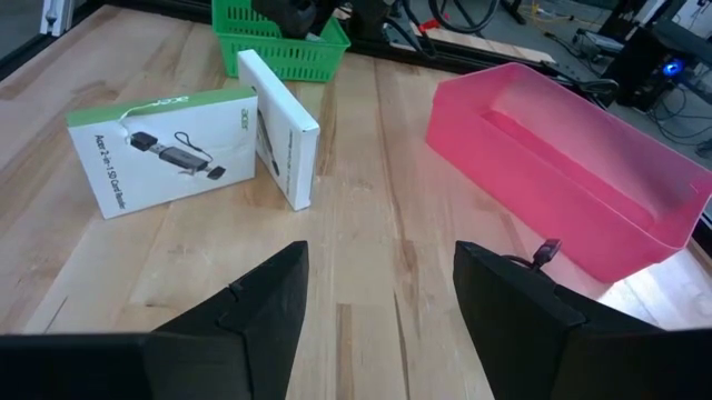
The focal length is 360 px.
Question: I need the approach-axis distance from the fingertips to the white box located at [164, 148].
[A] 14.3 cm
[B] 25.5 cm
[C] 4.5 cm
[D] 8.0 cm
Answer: [A]

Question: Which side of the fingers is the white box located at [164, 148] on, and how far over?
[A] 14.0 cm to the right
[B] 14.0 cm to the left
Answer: [B]

